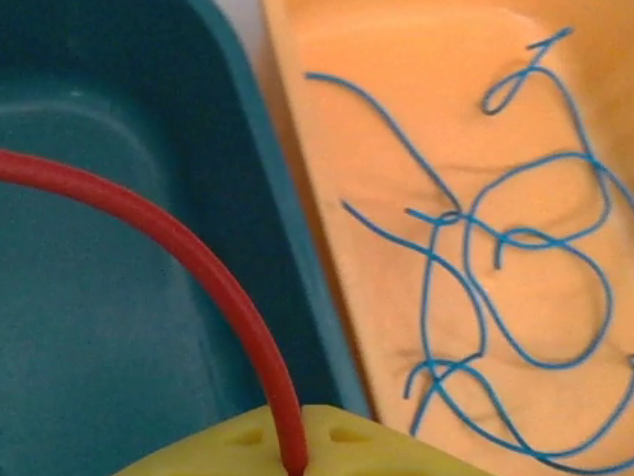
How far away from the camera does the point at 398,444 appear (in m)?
0.078

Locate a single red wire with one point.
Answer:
[106, 194]

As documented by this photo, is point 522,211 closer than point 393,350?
No

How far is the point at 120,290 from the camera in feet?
0.574

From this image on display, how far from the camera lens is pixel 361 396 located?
0.127 meters

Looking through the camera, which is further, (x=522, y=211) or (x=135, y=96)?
(x=522, y=211)

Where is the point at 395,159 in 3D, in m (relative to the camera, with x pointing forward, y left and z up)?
(0.216, -0.028, 0.028)

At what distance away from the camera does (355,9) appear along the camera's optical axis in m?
0.217

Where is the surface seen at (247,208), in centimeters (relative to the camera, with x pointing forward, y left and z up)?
(14.6, 1.7, 0.7)

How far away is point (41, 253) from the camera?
17.0 cm

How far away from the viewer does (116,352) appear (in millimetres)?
171

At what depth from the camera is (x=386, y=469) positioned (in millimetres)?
73

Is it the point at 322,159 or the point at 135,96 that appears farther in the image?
the point at 135,96

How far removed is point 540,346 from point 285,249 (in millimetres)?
128

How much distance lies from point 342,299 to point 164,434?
7.4 centimetres

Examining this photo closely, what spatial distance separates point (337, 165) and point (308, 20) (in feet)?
0.173

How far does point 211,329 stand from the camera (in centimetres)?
17.9

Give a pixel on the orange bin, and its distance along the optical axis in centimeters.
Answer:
(311, 20), 20.8 centimeters

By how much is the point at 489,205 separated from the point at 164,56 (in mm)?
131
